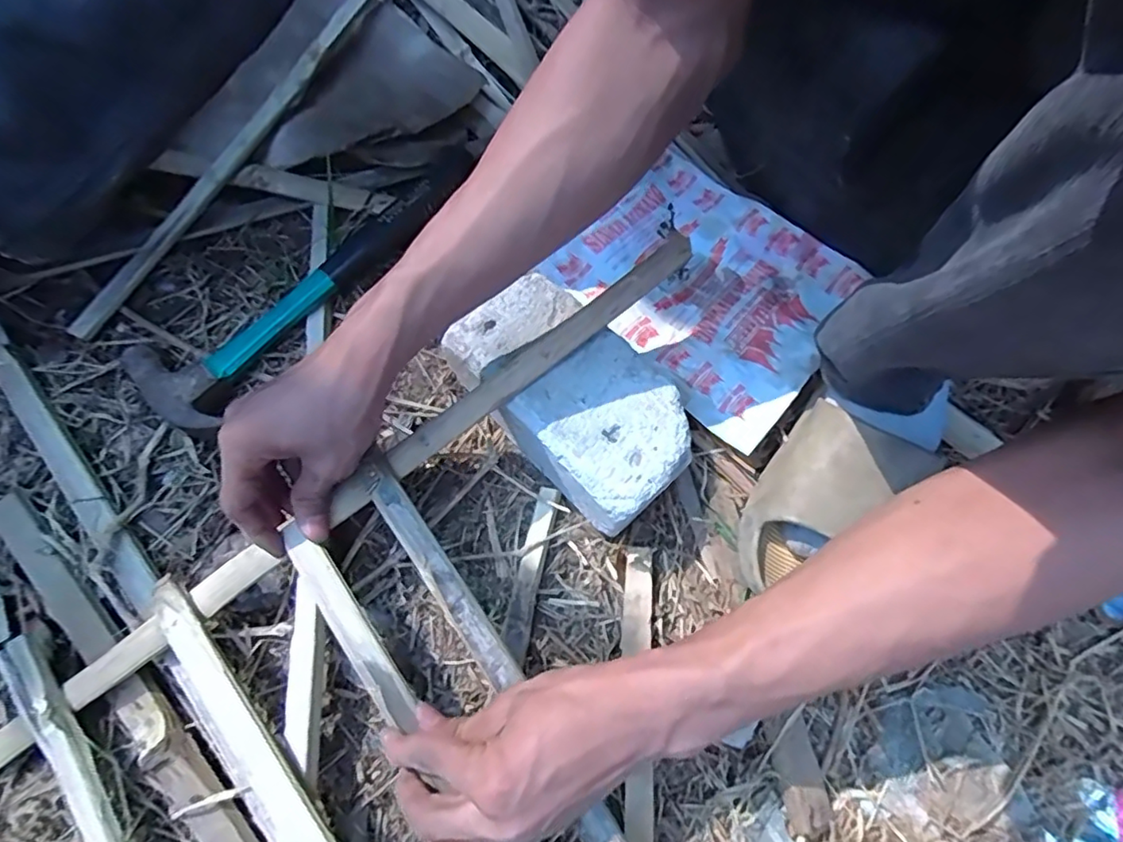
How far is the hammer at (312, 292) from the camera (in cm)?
48.7
